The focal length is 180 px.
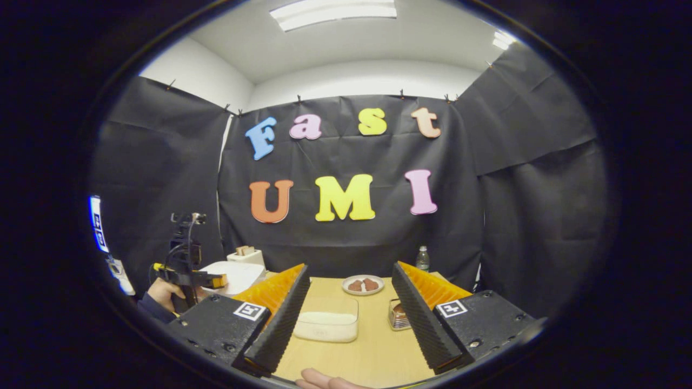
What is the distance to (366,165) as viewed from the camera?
3.485ft

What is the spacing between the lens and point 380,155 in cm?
106.8

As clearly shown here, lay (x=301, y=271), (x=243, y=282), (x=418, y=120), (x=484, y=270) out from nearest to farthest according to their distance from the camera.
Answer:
1. (x=301, y=271)
2. (x=243, y=282)
3. (x=484, y=270)
4. (x=418, y=120)

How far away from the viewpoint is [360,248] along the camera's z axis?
3.212ft

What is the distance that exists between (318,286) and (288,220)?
494 millimetres

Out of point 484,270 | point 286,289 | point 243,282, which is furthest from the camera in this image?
point 484,270

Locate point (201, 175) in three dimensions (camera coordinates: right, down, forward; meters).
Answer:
(-0.967, -0.174, 0.847)

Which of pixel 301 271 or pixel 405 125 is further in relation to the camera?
pixel 405 125

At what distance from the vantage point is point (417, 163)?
1035mm

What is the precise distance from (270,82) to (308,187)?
202.4 cm

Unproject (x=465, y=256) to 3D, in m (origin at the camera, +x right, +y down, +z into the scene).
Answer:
(0.796, 0.446, 0.906)

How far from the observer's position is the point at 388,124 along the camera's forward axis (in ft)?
3.564

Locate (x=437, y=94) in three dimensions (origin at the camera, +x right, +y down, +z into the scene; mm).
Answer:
(783, -1022, 1104)

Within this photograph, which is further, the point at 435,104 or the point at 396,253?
the point at 435,104

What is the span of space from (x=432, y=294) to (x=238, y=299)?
125 millimetres

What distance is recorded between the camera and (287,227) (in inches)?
40.11

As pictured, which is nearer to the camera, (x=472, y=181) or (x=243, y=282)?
(x=243, y=282)

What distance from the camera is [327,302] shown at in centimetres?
56.2

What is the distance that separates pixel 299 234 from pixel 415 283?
980 mm

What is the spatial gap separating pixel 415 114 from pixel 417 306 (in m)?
1.336

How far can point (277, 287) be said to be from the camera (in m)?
0.103

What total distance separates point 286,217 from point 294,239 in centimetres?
16.4

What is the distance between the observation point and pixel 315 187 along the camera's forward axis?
3.474 ft
